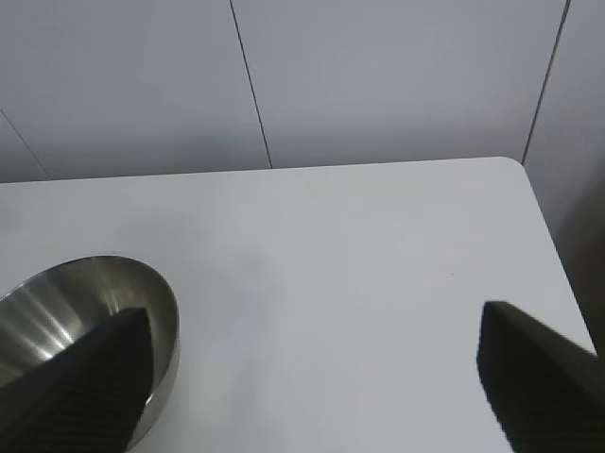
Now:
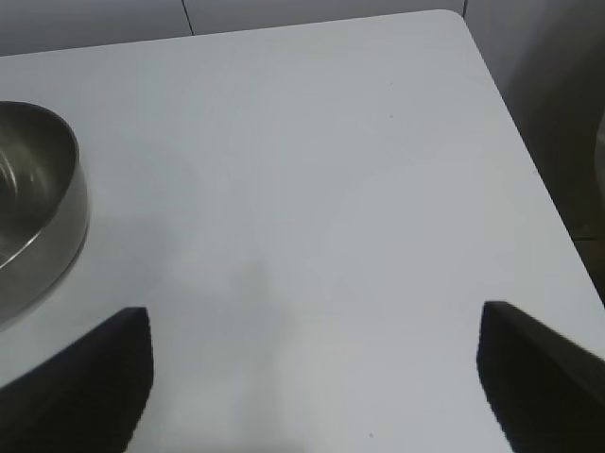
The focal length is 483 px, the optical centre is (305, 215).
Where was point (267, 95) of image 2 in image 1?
[337, 240]
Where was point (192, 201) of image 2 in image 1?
[268, 351]
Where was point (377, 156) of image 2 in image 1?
[438, 317]
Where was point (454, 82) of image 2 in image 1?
[513, 240]
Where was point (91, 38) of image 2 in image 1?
[183, 163]
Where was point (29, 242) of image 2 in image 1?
hidden
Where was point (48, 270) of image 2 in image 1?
[148, 425]
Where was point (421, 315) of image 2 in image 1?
out of view
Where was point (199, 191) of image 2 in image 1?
[274, 340]
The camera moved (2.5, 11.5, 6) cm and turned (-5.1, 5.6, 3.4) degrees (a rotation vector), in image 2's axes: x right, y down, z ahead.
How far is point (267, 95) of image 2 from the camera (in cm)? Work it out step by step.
Same point in image 1: (337, 240)
Lens distortion: small
Corrected for the turn = (337, 240) rotated by (5.1, -5.6, -3.4) degrees = (290, 196)
Parallax in y = 196 - 95 = 101 px
Pixels from centre = 196 - 215 = -19 px
Depth = (focal length * move down - pixels from centre * move ahead) / parallax = (483 * 11.5 - (-19) * 6) / 101 = (5554.5 - (-114)) / 101 = 5668.5 / 101 = 56.1 cm
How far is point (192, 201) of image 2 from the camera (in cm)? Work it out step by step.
Same point in image 1: (268, 351)
Lens distortion: small
Corrected for the turn = (268, 351) rotated by (5.1, -5.6, -3.4) degrees = (228, 310)
Parallax in y = 310 - 201 = 109 px
Pixels from centre = 310 - 215 = 95 px
Depth = (focal length * move down - pixels from centre * move ahead) / parallax = (483 * 11.5 - 95 * 6) / 109 = (5554.5 - 570) / 109 = 4984.5 / 109 = 45.7 cm
